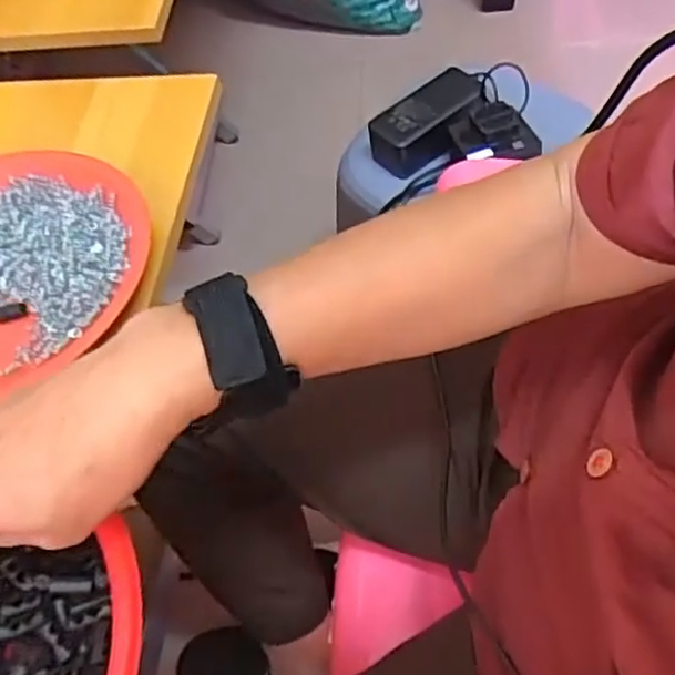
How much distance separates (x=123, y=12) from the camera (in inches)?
51.84

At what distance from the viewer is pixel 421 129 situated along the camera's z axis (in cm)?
72.5

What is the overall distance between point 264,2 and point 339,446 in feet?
3.683

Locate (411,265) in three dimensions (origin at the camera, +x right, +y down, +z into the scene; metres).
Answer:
(0.035, -0.033, 0.321)

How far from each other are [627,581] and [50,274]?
36.8cm

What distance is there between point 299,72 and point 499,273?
1259mm

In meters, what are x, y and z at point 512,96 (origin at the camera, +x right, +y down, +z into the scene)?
(0.189, -0.255, 0.742)

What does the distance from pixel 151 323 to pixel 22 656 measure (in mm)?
158

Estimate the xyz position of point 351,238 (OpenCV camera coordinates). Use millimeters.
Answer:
(9, -46, 332)

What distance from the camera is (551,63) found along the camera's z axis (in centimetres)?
141.5

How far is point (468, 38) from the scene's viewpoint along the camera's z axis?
140.3 centimetres

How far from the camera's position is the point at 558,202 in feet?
1.047

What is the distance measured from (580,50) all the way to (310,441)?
121.4cm

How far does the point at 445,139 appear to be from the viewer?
73.7cm

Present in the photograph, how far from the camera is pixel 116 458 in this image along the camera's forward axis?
0.302 m

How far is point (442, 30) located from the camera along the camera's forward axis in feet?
4.551

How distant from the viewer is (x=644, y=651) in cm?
24.7
